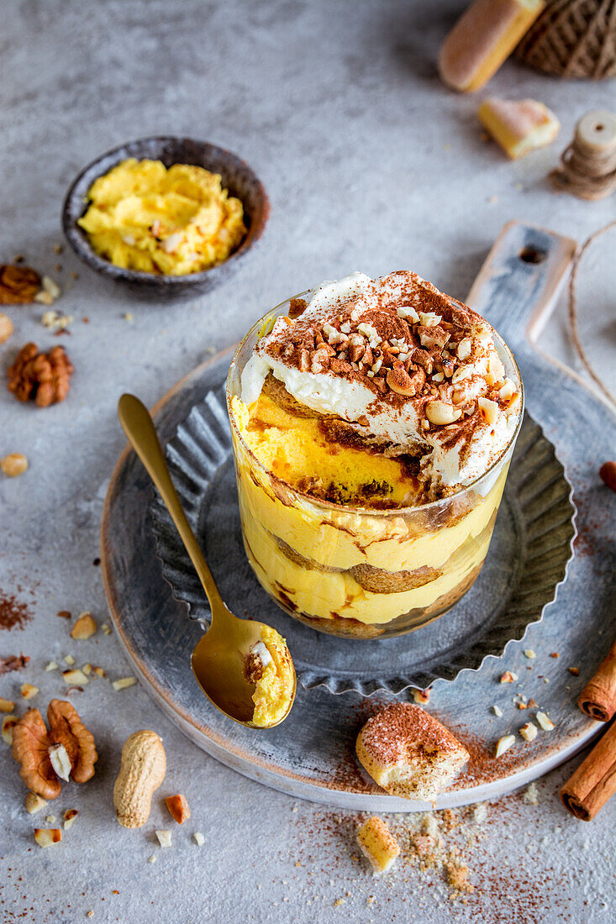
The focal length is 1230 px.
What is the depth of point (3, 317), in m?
0.549
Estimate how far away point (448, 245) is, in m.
0.590
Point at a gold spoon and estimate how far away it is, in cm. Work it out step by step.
Pixel: (223, 627)
Opposite edges: (128, 395), (254, 727)
Apparent span = √((254 − 128)² + (727 − 395)²) = 355 px
Physical span ≈ 12.5 cm
Distance from the camera = focal length × physical span / apparent span = 1230 × 12.5 / 355 = 43.3 cm
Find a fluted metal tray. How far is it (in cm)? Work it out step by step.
Pixel: (371, 659)
Opposite edges: (154, 530), (553, 590)
Apparent span = √((553 − 154)² + (590 − 530)²) = 403 px
Physical span ≈ 15.2 cm
Distance from the camera = focal length × physical span / apparent span = 1230 × 15.2 / 403 = 46.4 cm
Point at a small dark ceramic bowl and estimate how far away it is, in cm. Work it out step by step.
Pixel: (169, 155)
Opposite edges: (65, 234), (265, 194)
Apparent span = √((265 − 65)² + (234 − 194)²) = 204 px
Physical span ≈ 9.3 cm
Distance from the camera = focal length × physical span / apparent span = 1230 × 9.3 / 204 = 56.1 cm
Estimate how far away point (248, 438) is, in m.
0.391
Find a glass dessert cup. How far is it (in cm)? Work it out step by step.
Pixel: (357, 538)
Opposite edges: (238, 495), (476, 574)
Apparent span = √((476 − 238)² + (574 − 495)²) = 251 px
Physical span ≈ 8.1 cm
Distance from the camera = focal length × physical span / apparent span = 1230 × 8.1 / 251 = 39.7 cm
